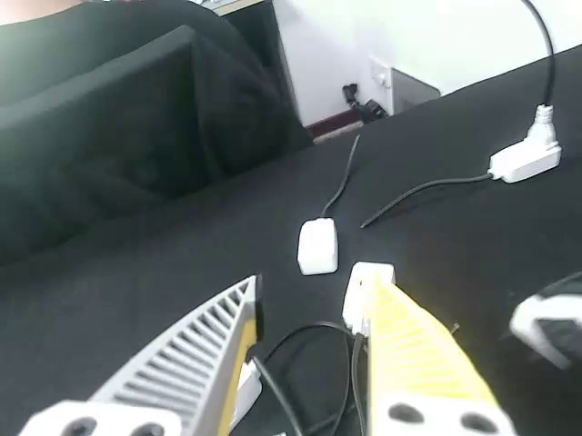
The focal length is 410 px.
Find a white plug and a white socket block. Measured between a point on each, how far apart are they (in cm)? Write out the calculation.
White plug: pixel (532, 156), depth: about 34.5 cm
White socket block: pixel (318, 236), depth: about 34.3 cm
Gap in the image plane: about 19.0 cm
Depth gap = 34.5 - 34.3 = 0.2 cm
Straight-line distance = sqrt(gap in the image plane^2 + depth gap^2) = sqrt(19.0^2 + 0.2^2) = 19.0 cm
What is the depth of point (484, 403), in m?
0.077
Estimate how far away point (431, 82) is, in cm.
127.9
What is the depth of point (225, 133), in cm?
49.5
